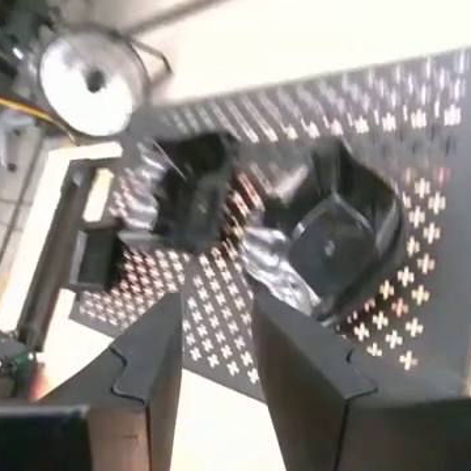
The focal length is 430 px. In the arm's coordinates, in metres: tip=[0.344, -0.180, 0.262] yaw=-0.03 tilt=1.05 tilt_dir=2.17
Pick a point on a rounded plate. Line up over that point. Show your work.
Rounded plate: pixel (346, 229)
Where the gripper would land: (418, 359)
Error right in the picture ≈ -0.014 m
Error up in the picture ≈ 0.064 m
Picture right, in the arm's axes = (cos(yaw), sin(yaw)) = (cos(-0.03), sin(-0.03)) = (1.000, -0.030)
Picture up, in the arm's axes = (-sin(yaw), cos(yaw)) = (0.030, 1.000)
Move = error right · picture right + error up · picture up = -0.014 · (1.000, -0.030) + 0.064 · (0.030, 1.000) = (-0.012, 0.064) m
Target = tip + move = (0.344, -0.180) + (-0.012, 0.064) = (0.332, -0.116) m
Distance to move = √((-0.012)² + 0.064²) = 0.065 m
Already lined up (within 0.02 m)? 0.065 ≥ 0.02, so no
